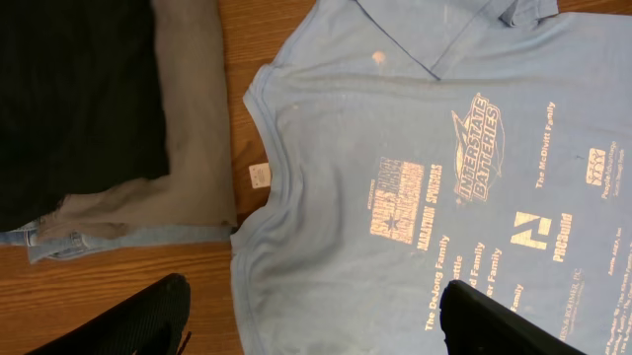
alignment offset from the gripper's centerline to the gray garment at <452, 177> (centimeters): 16 right and 9 down
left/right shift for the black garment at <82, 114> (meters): 0.20 left
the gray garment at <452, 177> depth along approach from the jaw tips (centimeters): 26
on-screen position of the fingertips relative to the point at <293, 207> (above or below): below
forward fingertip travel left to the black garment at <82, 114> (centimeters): 19
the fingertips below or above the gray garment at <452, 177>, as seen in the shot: below
